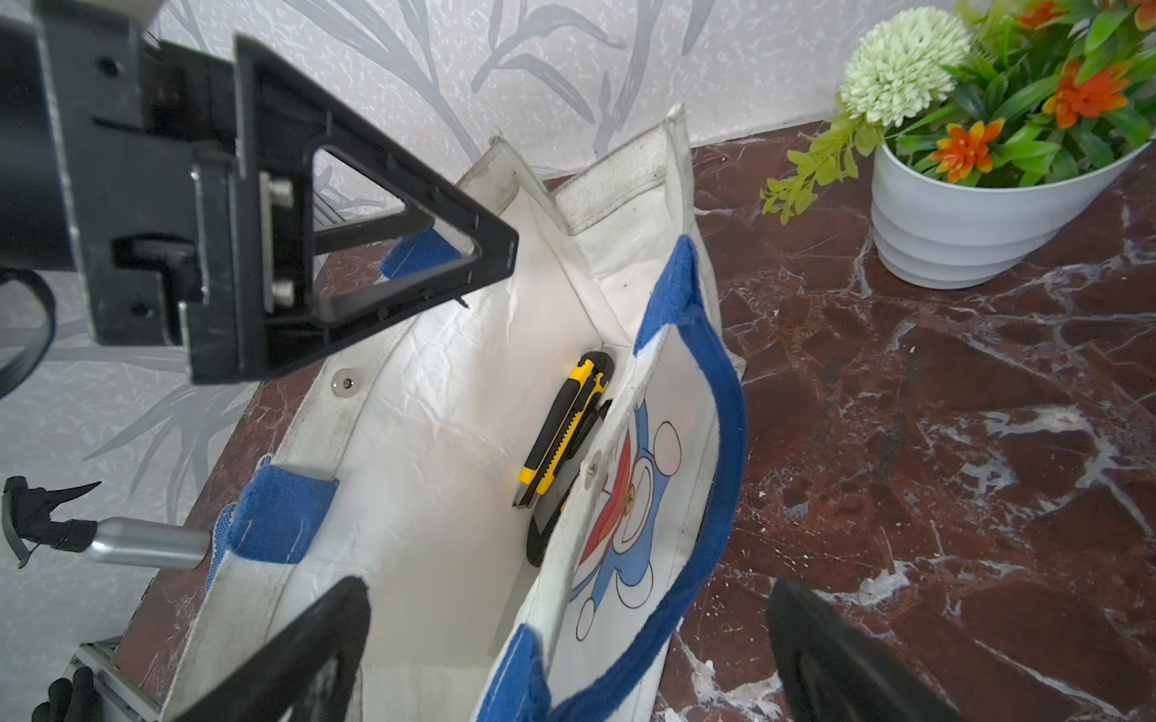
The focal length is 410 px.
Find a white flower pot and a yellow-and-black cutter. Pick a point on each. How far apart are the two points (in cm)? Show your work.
White flower pot: pixel (953, 234), depth ~ 27.3 cm
Yellow-and-black cutter: pixel (587, 382), depth ~ 38.6 cm
Gap across the image ~ 25.9 cm
Depth gap = 38.6 - 27.3 = 11.3 cm
Straight-line distance = sqrt(gap across the image**2 + depth gap**2) = sqrt(25.9**2 + 11.3**2) = 28.3 cm
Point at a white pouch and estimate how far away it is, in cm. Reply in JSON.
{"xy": [592, 281], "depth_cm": 26.2}
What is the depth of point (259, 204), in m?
0.08
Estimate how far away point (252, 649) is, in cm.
18.0
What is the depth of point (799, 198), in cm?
30.6
